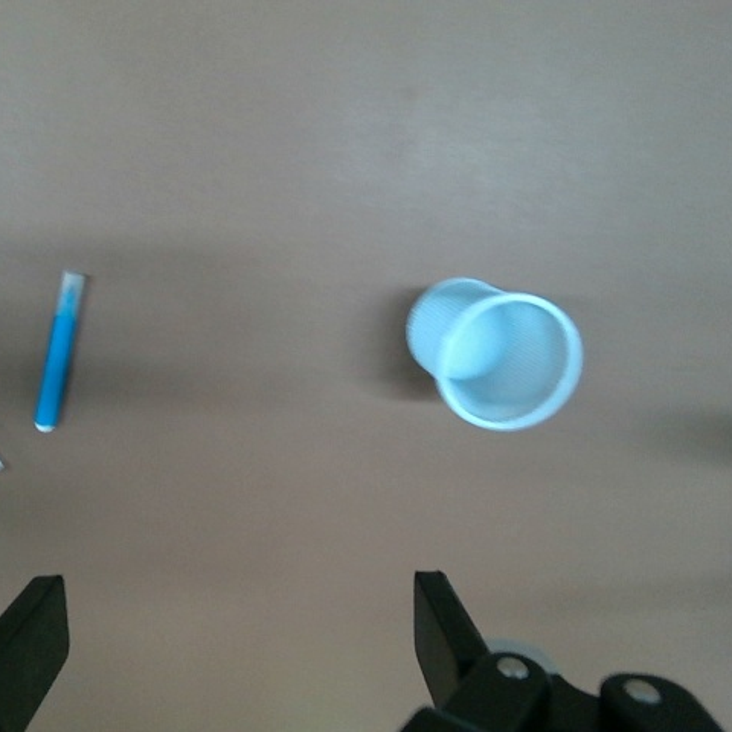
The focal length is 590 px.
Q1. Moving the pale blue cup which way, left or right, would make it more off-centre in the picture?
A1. Right

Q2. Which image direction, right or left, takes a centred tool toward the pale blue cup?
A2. Right

